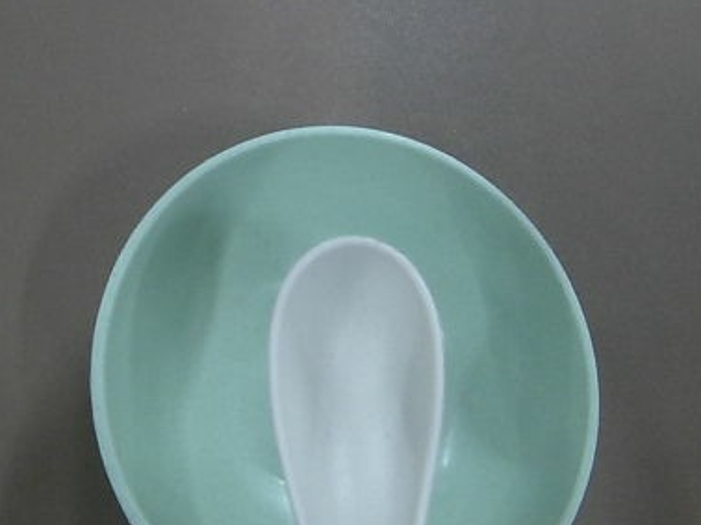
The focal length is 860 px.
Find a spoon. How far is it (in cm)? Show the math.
Position in the image: (355, 325)
Edges: (279, 450), (436, 450)
Span in pixels = 436 - 279 = 157 px
Physical span: about 2.9 cm
Distance = focal length * physical span / span in pixels = 860 * 2.9 / 157 = 15.9 cm
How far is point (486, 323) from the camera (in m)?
0.259
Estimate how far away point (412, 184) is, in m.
0.251
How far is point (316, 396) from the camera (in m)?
0.168
